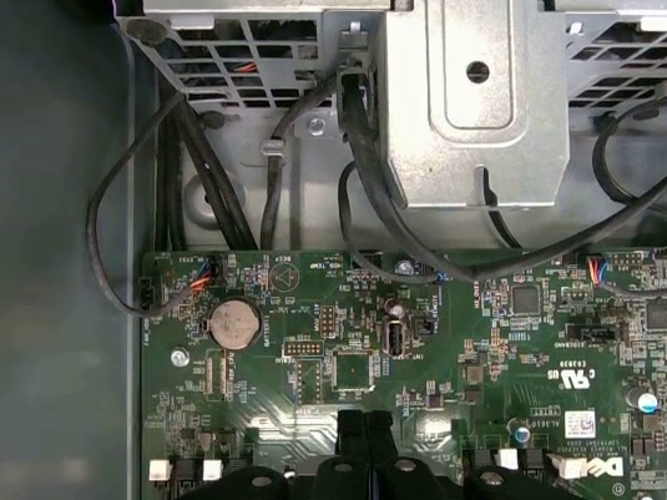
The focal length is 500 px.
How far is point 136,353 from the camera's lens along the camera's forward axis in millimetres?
205

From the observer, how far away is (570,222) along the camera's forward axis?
224 mm

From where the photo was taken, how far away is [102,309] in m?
0.18

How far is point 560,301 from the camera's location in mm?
210

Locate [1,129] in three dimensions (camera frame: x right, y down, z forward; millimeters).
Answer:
(-84, -30, 123)

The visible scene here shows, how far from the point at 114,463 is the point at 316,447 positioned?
78 mm

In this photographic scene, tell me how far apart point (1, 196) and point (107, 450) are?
10.6cm

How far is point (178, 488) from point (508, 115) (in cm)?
18.1

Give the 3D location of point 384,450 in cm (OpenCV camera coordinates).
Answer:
(1.3, 5.0, 12.5)

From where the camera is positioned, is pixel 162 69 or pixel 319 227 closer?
pixel 162 69

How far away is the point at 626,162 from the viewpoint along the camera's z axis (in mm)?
226

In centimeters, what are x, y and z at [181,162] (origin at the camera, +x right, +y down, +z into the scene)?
(-6.9, -4.0, 22.5)

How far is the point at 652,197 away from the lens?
0.19 m

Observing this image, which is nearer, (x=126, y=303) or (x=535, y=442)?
(x=126, y=303)

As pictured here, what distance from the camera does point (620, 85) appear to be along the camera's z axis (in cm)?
18.9

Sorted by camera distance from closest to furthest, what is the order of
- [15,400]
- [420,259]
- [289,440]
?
[15,400]
[420,259]
[289,440]

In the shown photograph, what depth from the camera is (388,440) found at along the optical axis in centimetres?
13.1

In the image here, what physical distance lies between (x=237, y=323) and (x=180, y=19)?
0.12 meters

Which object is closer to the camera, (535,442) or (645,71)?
(645,71)

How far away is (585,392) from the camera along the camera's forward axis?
0.21 meters

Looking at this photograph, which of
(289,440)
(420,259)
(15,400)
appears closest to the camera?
(15,400)

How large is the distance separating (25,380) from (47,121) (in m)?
0.07

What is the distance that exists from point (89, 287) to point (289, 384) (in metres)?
0.09
